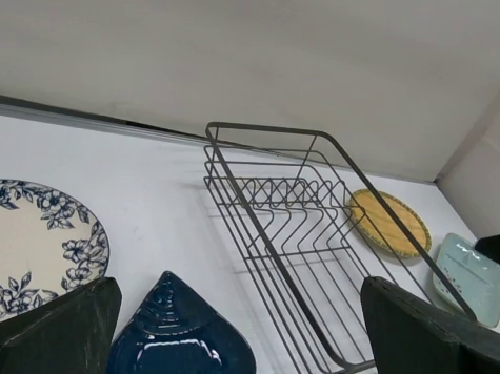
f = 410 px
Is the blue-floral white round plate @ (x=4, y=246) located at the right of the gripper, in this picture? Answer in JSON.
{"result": false}
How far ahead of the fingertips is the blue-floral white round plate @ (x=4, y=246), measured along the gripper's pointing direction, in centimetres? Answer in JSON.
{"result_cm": 20.5}
